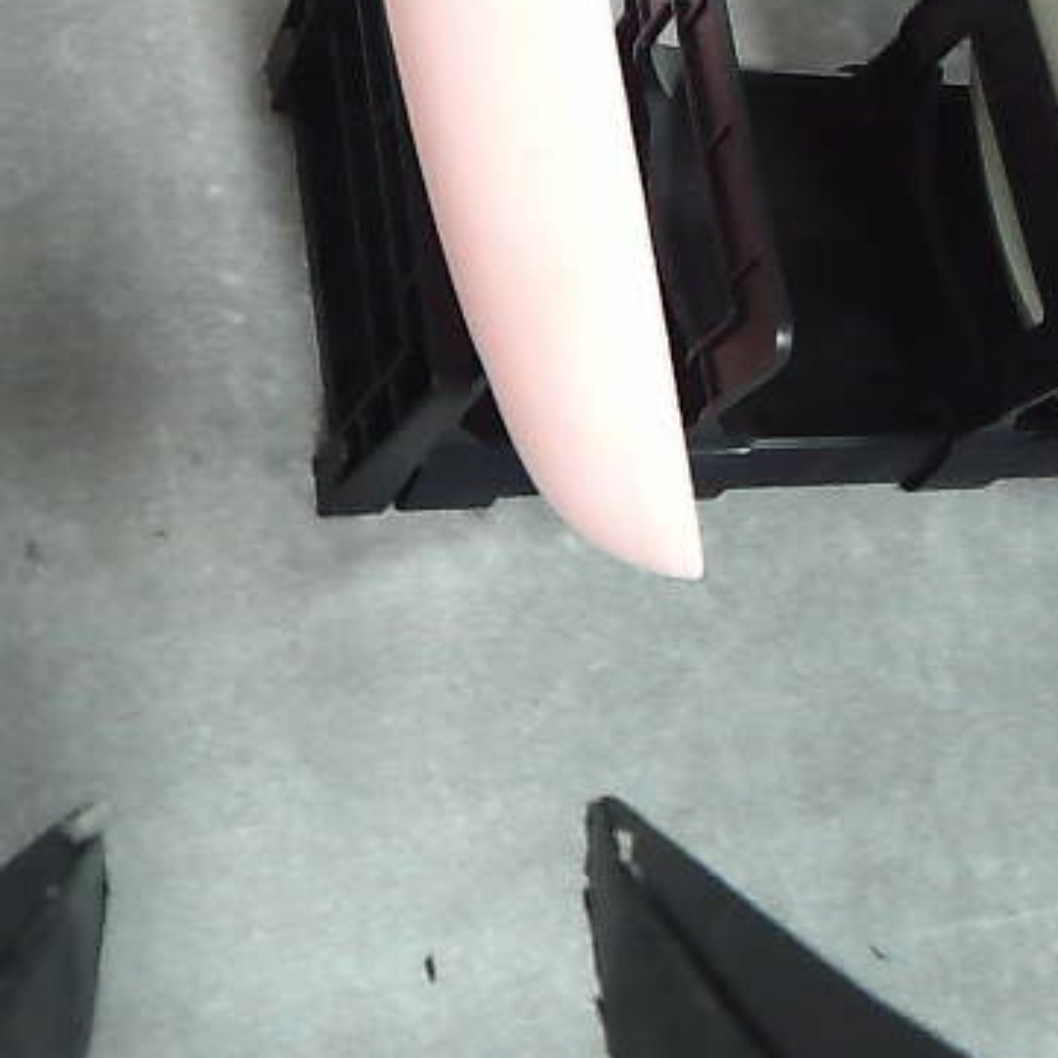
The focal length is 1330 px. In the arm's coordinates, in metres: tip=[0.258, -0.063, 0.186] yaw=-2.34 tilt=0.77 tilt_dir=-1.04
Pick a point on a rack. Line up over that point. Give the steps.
Rack: pixel (388, 320)
Where the gripper would land: (152, 965)
Gap right in the picture ~ 0.034 m
Gap up in the picture ~ 0.121 m
Picture right, in the arm's axes = (cos(yaw), sin(yaw)) = (cos(-2.34), sin(-2.34)) = (-0.696, -0.718)
Picture up, in the arm's axes = (-sin(yaw), cos(yaw)) = (0.718, -0.696)
Move = gap right * picture right + gap up * picture up = 0.034 * (-0.696, -0.718) + 0.121 * (0.718, -0.696) = (0.063, -0.109) m
New position = tip + move = (0.258, -0.063) + (0.063, -0.109) = (0.321, -0.172) m
Distance to move = sqrt(0.063**2 + (-0.109)**2) = 0.126 m
Lined up before the move (within 0.02 m)? 0.126 >= 0.02, so no
